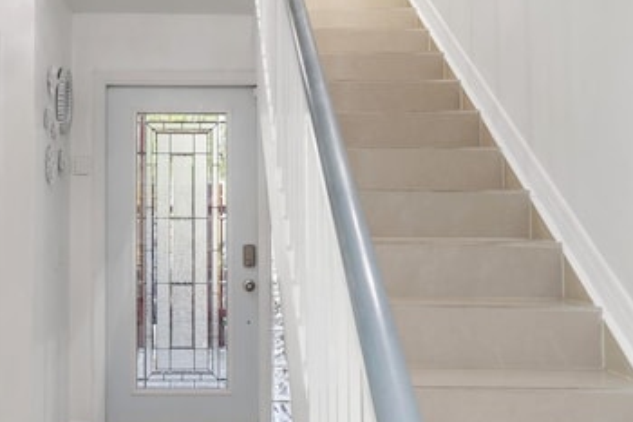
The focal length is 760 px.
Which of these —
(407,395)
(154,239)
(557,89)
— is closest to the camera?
(407,395)

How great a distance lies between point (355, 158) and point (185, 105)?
172cm

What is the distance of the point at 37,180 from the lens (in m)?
3.45

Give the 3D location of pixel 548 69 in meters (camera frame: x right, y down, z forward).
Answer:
(0.82, -0.50, 2.81)

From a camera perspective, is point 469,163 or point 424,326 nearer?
point 424,326

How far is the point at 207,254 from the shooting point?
4.41m

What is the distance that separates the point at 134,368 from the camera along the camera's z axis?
4.34 m

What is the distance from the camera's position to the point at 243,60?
4.44m

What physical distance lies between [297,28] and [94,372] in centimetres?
289

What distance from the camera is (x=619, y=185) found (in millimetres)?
2347

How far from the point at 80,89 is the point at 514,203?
8.60 feet

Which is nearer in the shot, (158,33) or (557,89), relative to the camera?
(557,89)

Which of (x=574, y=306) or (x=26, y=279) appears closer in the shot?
(x=574, y=306)

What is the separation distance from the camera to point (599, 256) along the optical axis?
8.12 feet

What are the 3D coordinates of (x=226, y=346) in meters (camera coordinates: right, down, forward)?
(-0.53, 0.80, 4.40)

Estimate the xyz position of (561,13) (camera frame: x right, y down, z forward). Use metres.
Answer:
(0.83, -0.67, 2.71)

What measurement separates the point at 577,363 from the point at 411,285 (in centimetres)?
56

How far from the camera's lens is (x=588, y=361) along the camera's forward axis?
241 centimetres

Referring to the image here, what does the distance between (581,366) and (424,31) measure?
2244mm

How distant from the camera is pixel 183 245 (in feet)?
14.5

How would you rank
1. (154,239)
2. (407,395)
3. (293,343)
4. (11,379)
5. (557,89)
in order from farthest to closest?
(154,239) > (11,379) > (557,89) > (293,343) > (407,395)

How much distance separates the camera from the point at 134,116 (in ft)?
14.5

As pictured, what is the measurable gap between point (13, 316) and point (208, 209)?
140 cm
